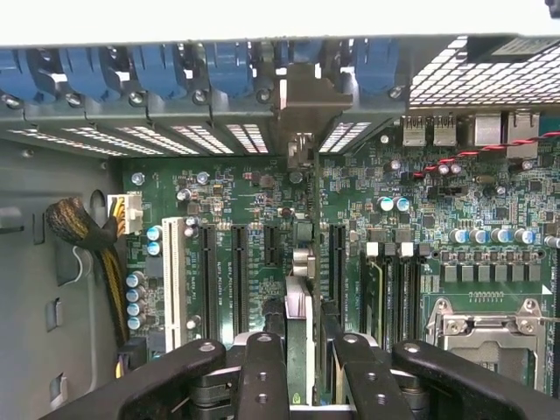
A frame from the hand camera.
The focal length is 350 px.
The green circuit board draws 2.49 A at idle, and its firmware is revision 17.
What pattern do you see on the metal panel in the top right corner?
It has a grid of many small holes, like a mesh.
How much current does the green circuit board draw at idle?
The green circuit board draws 2.49 A at idle.
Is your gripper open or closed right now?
Your gripper is closed or nearly closed, with its two fingers close together around something thin.
Between pixel (368, 64) and pixel (431, 17), which is further from where the shot was taken?
pixel (368, 64)
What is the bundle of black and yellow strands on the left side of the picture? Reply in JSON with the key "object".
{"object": "power cable"}
Verify: pixel (240, 332) has smaller depth from the camera than pixel (521, 389).
no
Of the two, pixel (438, 41) and the motherboard seen at (455, 227), which one is farther back?
the motherboard seen at (455, 227)
